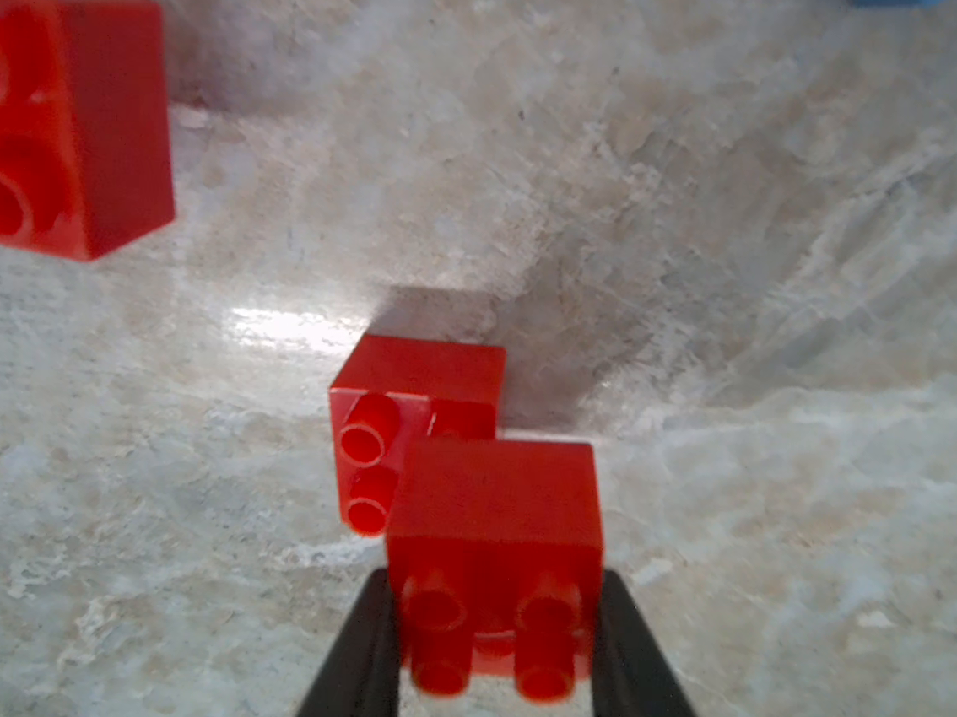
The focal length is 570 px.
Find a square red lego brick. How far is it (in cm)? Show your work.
Location: (496, 547)
Opposite edges: (388, 566), (601, 574)
Span in the image = √((601 - 388)² + (574 - 566)²) = 213 px
Actual span ≈ 3.0 cm
Distance = focal length × actual span / span in the image = 570 × 3.0 / 213 = 8.0 cm
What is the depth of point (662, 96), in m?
0.098
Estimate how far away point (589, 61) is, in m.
0.098
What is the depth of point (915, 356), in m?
0.110
